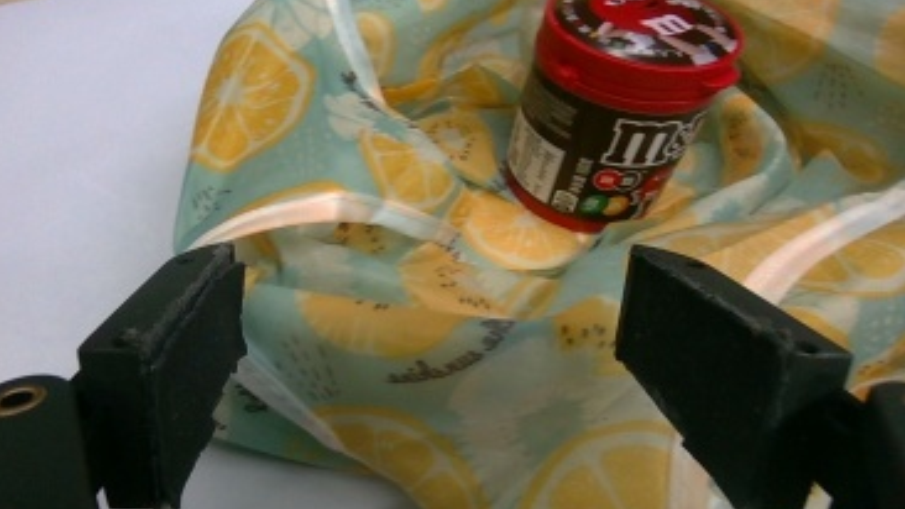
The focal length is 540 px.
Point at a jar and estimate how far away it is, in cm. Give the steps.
Pixel: (616, 100)
Opposite edges: (524, 83), (696, 128)
Apparent size = sqrt((696 - 524)^2 + (128 - 83)^2) = 178 px
Real size: about 5.9 cm
Distance = focal length * real size / apparent size = 540 * 5.9 / 178 = 17.9 cm
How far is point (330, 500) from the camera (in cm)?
14.9
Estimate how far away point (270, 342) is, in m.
0.121
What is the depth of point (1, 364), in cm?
17.4
